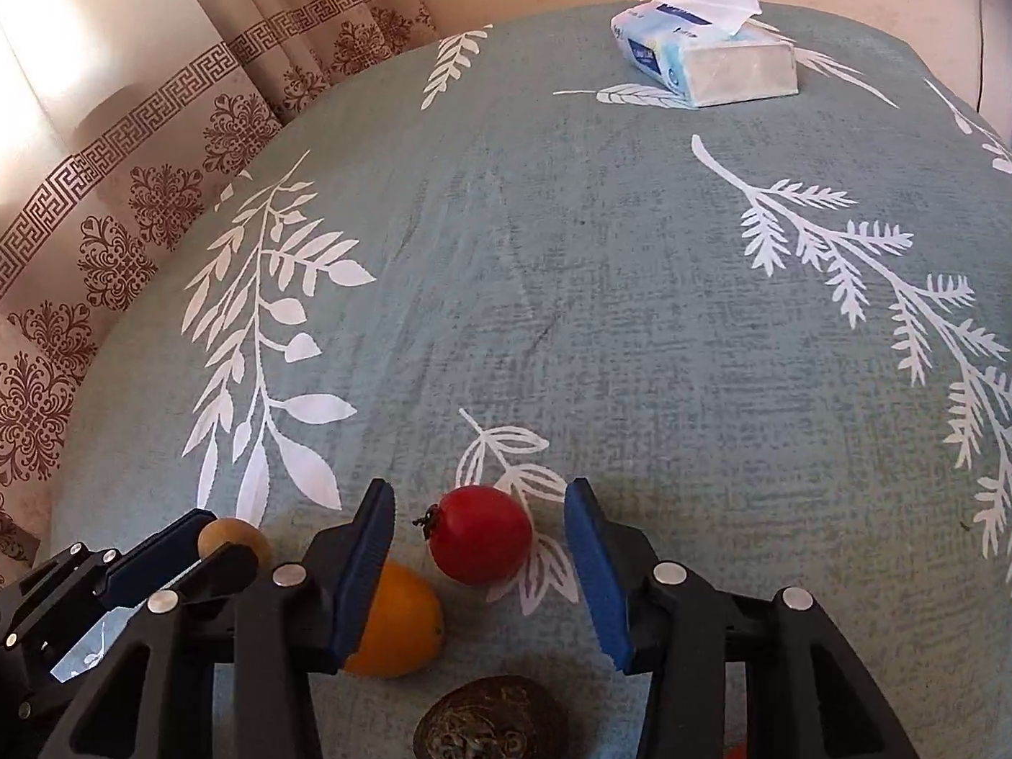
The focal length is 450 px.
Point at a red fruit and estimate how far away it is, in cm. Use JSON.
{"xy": [480, 533], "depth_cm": 11.2}
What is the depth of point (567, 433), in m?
0.14
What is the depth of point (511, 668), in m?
0.11
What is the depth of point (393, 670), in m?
0.10
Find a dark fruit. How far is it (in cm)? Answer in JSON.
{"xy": [490, 743], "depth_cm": 7.9}
